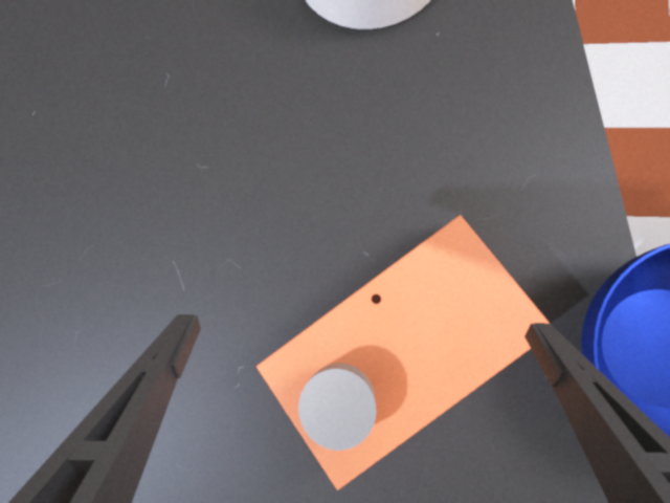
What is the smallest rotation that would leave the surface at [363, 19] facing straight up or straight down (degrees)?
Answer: 90
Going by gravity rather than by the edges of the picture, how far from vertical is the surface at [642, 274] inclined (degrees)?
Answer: 49
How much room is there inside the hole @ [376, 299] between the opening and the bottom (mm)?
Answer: 8
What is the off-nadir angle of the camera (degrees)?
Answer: 9
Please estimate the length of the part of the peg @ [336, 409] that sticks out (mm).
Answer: 13
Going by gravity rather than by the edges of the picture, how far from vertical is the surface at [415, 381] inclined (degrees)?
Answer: 90
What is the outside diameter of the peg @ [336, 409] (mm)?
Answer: 31
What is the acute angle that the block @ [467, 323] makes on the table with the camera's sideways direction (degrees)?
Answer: 36
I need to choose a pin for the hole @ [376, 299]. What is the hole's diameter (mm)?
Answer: 5
